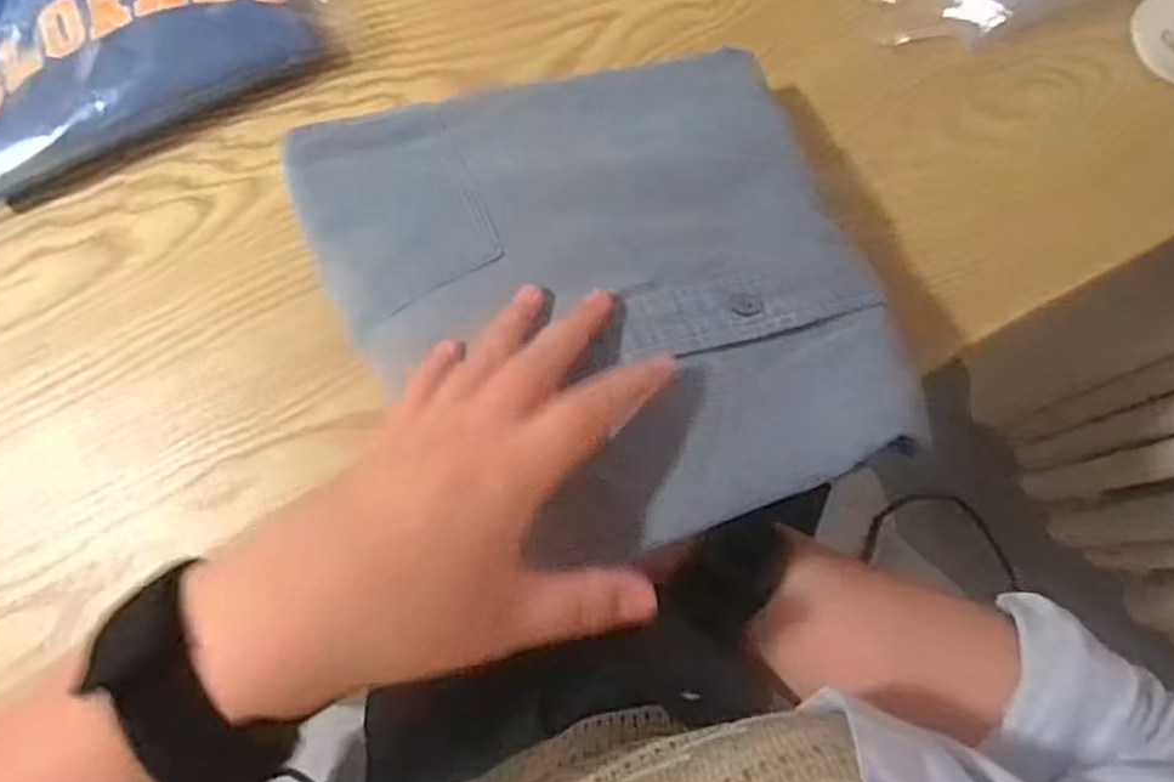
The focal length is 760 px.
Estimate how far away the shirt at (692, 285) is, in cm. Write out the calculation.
Endpoints: (352, 342), (810, 168)
True size ≈ 20.6 cm
Size in the image = √((810 - 352)² + (342 - 168)²) = 490 px
Depth = focal length × true size / size in the image = 760 × 20.6 / 490 = 32.0 cm
